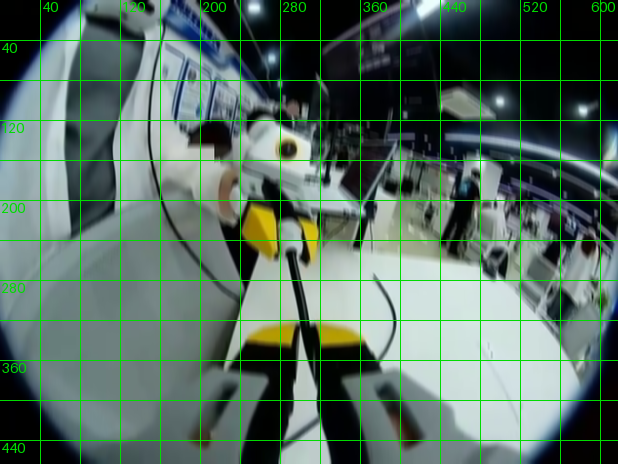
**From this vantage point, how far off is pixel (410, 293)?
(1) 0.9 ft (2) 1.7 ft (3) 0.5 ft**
(2) 1.7 ft

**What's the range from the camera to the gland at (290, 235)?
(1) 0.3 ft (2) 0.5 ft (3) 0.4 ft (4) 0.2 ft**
(2) 0.5 ft

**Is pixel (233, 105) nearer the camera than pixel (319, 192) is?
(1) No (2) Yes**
(1) No

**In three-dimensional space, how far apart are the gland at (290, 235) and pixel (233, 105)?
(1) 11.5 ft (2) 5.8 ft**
(1) 11.5 ft

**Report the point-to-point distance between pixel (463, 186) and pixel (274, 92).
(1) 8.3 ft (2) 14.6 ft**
(2) 14.6 ft

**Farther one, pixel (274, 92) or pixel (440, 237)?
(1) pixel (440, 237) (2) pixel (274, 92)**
(2) pixel (274, 92)

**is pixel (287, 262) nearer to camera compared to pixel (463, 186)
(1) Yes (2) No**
(1) Yes

